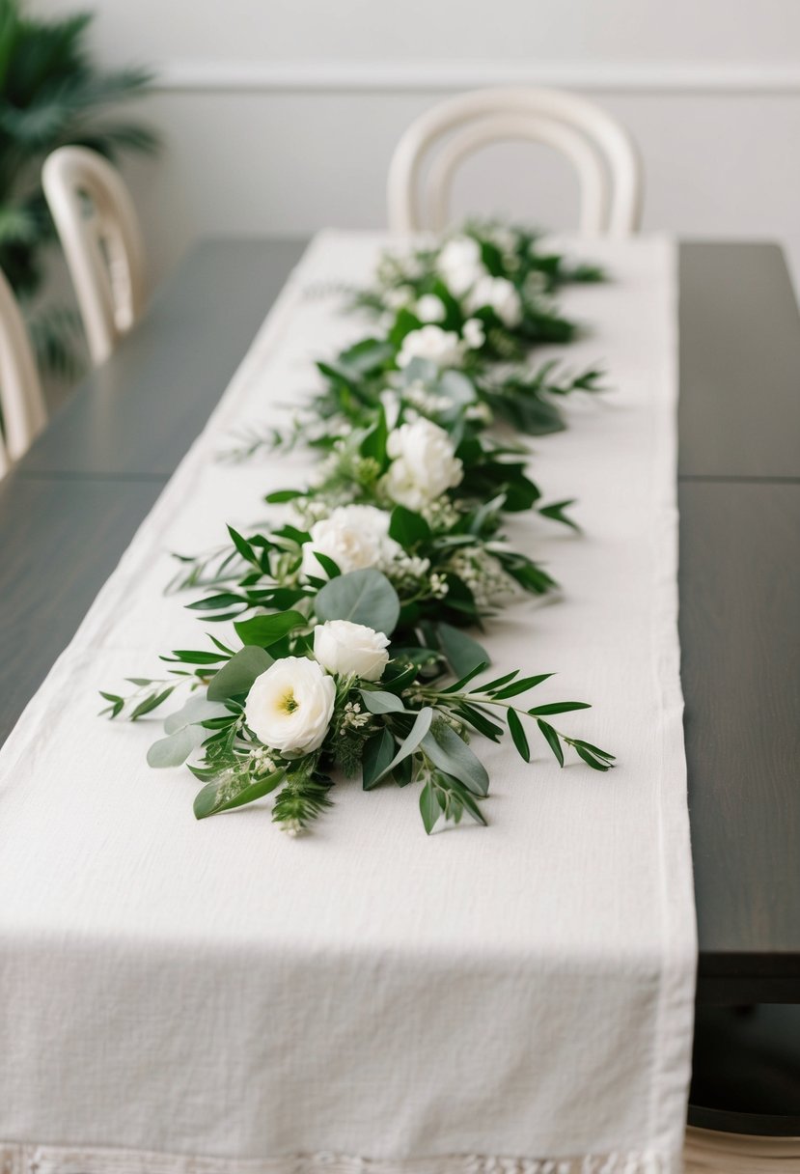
What length does the round eucalyptus leaf at pixel (360, 600) have? Measure in m. -> ~0.07 metres
the white flower at pixel (349, 540) how wide
Measure in m. -> ~0.08 metres
Hey, which is nearer the camera, the white chair at pixel (517, 123) or the green leaf at pixel (239, 799)? -> The green leaf
Looking at the floral garland at pixel (384, 553), how wide is it? Measure in m. -> ~0.41 metres
